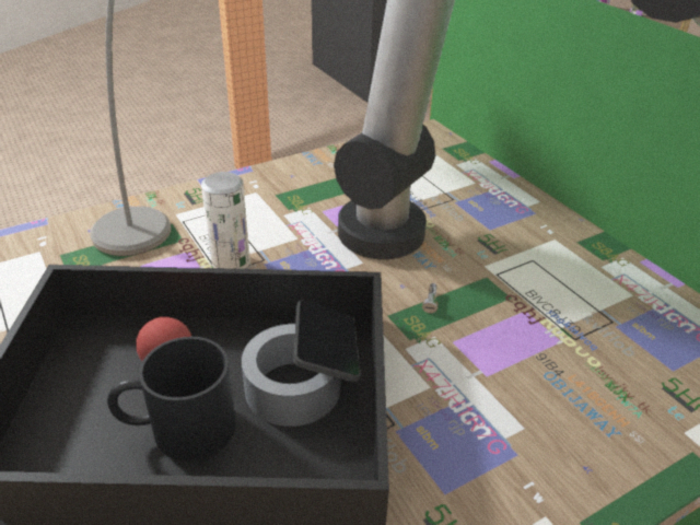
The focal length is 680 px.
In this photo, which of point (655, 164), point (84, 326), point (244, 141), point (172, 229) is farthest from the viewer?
point (244, 141)

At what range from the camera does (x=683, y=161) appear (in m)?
0.873

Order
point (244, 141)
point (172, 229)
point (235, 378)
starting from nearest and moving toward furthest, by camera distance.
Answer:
1. point (235, 378)
2. point (172, 229)
3. point (244, 141)

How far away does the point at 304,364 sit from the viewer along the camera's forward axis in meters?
0.671

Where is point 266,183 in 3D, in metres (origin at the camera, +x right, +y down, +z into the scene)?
(-0.138, -0.131, 1.119)

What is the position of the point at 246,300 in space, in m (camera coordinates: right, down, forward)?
(-0.127, 0.046, 0.832)

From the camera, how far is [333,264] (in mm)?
948

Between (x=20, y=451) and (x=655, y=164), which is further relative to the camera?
(x=655, y=164)

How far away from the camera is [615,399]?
2.489 ft

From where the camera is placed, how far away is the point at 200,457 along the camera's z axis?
0.680 meters

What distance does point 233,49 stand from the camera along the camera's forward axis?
2.271m

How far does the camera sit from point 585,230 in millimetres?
1026

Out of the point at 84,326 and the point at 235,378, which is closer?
the point at 235,378

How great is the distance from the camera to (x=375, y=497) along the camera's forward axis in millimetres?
582

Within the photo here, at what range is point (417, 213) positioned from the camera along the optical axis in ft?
3.247

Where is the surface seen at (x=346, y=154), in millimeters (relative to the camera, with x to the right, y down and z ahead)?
(-5, -142, 895)

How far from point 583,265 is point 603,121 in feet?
0.679

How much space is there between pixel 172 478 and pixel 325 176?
0.659 m

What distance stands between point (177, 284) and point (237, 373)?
5.33 inches

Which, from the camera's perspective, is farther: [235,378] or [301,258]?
[301,258]

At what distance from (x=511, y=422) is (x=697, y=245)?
14.96 inches

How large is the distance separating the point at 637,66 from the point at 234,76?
167.4 cm

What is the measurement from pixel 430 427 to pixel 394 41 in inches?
17.24
